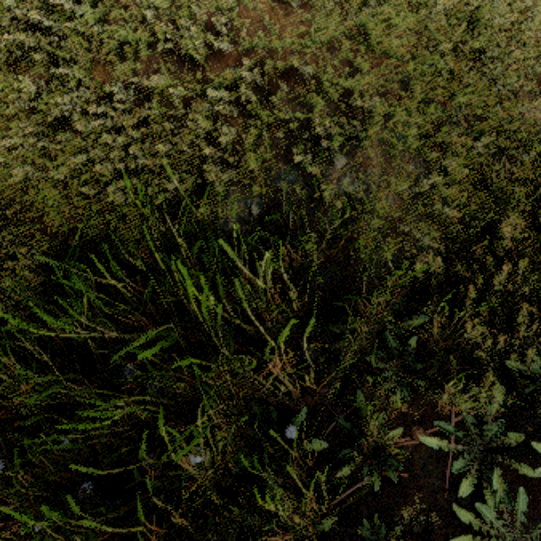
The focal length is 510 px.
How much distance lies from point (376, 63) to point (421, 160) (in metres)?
0.43

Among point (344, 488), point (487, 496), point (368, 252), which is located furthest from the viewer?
point (368, 252)

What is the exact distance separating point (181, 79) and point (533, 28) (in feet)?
4.69

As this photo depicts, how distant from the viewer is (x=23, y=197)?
219 cm

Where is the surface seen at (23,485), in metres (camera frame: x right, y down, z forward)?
(-0.86, 0.73, 1.94)

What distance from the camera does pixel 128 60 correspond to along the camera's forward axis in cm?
202

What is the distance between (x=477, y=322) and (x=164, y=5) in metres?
1.66

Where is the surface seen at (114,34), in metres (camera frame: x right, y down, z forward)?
(-0.63, -0.97, 1.99)

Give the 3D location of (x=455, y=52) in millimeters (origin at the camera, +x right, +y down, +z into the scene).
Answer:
(776, -918, 2007)

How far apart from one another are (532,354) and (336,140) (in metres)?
1.03

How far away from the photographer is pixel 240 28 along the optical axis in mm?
1892

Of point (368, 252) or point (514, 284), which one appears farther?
point (368, 252)

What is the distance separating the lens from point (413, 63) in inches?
75.8

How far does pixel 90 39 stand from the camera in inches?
76.3

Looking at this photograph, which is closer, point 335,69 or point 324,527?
point 324,527

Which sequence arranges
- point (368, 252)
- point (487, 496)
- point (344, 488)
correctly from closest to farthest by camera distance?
point (487, 496)
point (344, 488)
point (368, 252)

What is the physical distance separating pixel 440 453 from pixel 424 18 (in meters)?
1.65

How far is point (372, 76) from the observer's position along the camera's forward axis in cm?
183

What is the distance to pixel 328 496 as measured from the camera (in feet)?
5.70

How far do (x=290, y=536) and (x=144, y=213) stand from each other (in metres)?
1.24

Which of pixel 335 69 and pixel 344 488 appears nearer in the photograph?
pixel 344 488

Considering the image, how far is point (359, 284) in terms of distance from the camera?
6.75 ft

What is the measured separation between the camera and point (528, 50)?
194 cm
